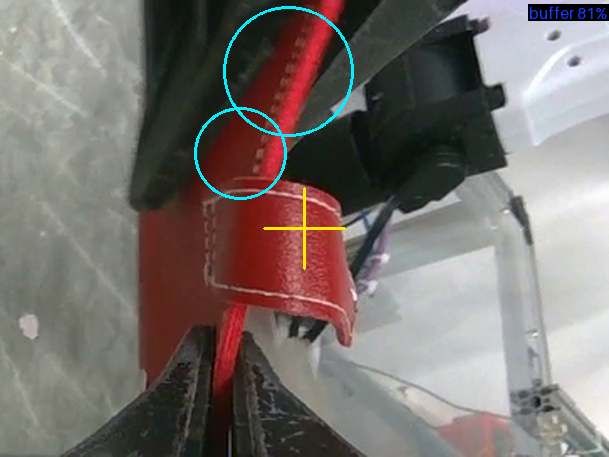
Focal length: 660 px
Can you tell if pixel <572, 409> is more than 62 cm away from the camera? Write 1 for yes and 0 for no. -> 1
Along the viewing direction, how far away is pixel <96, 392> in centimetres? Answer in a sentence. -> The estimated depth of pixel <96, 392> from the camera is 28.0 cm.
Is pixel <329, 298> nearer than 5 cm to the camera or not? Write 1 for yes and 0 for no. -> 0
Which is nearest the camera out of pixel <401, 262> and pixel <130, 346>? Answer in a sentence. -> Comparing pixel <401, 262> with pixel <130, 346>, the nearer to the camera is pixel <130, 346>.
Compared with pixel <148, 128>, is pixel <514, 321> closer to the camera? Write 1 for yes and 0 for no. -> 0
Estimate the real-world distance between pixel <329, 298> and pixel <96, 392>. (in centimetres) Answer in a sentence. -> distance from pixel <329, 298> to pixel <96, 392> is roughly 20.2 cm
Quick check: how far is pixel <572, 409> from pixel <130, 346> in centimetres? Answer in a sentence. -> Taking depth into account, pixel <572, 409> and pixel <130, 346> are 67.4 cm apart.
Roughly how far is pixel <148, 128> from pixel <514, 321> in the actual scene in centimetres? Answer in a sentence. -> The distance separating pixel <148, 128> and pixel <514, 321> is roughly 78.4 cm.
